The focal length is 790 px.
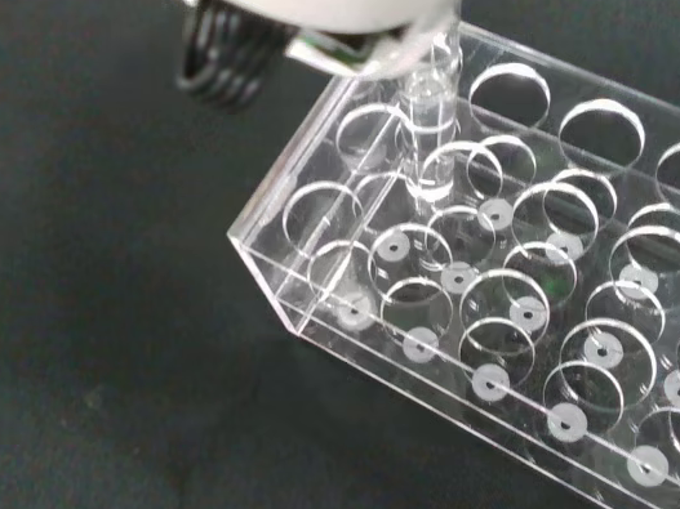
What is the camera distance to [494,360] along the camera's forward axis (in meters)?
0.238

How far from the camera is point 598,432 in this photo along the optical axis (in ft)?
0.744

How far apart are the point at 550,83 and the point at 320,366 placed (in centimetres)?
11.0

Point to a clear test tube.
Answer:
[427,130]

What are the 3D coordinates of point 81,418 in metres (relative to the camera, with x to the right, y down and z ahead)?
(-0.082, 0.052, 0.252)

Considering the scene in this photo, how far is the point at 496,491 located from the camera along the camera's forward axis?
226 mm

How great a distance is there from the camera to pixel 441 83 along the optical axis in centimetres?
20.7

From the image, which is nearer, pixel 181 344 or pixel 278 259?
pixel 278 259

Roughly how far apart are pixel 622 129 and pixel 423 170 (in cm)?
7.1

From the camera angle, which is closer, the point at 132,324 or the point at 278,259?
the point at 278,259

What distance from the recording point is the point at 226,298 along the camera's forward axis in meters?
0.260

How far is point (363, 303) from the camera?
0.251 meters

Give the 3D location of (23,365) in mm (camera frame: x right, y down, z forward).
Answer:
(-104, 37, 262)

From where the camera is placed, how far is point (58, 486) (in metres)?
0.245

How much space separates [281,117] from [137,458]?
0.412ft

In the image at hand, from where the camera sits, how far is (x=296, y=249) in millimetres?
219

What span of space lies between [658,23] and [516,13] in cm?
4.8

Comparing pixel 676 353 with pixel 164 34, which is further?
pixel 164 34
